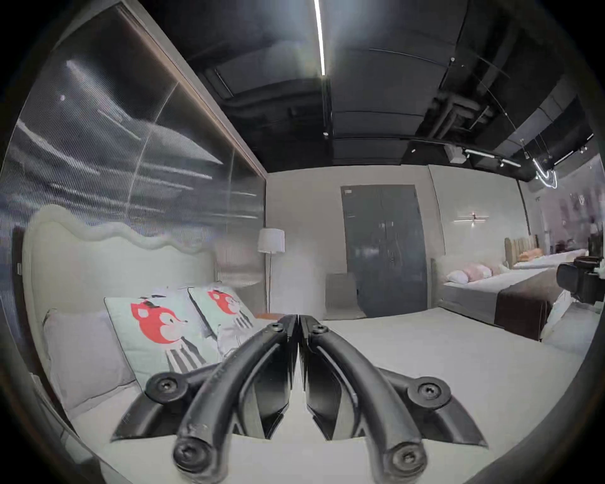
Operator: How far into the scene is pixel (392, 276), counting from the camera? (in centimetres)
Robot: It's roughly 269 cm from the lens.
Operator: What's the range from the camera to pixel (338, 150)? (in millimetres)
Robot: Its depth is about 2691 mm.
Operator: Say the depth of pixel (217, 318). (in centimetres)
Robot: About 84 cm.
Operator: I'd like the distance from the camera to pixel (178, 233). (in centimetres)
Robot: 114 cm.
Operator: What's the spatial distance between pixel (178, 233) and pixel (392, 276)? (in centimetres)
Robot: I'd say 294 cm.
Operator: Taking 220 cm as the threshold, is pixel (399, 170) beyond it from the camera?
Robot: Yes.
